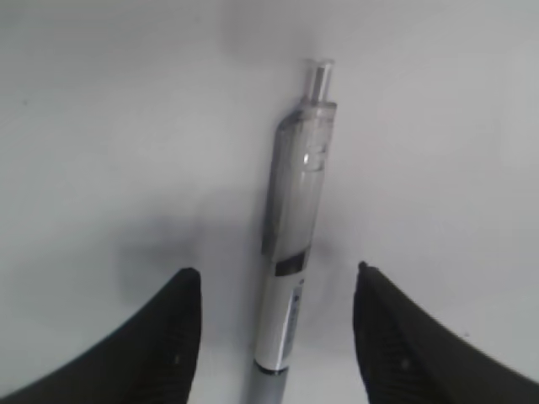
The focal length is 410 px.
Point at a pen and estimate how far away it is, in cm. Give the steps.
Pixel: (297, 228)
Edge pixels: (260, 366), (317, 62)
Apparent span = sqrt((317 - 260)^2 + (366 - 62)^2) = 309 px
Physical span: about 9.2 cm
Distance = focal length * physical span / apparent span = 410 * 9.2 / 309 = 12.2 cm
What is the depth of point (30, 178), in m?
0.121
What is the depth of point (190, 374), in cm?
10.7
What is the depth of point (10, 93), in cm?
11.5
